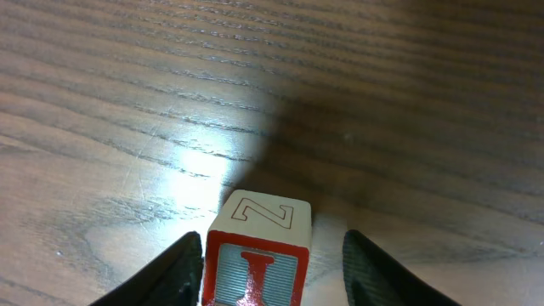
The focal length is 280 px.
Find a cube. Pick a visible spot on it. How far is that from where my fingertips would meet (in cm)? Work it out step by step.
Where the fingertips would meet: pixel (268, 253), depth: about 9.5 cm
Cube: pixel (259, 233), depth: about 8.2 cm
Ahead = object depth - fingertip depth = 8.2 - 9.5 = -1.3 cm
Right of the fingertips: about -0.3 cm
Down from the fingertips: about -1.1 cm
Total distance = sqrt(ahead^2 + right^2 + down^2) = sqrt((-1.3)^2 + (-0.3)^2 + (-1.1)^2) = 1.7 cm
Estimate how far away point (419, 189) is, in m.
0.10
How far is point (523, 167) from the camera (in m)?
0.09
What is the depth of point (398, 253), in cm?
10.5
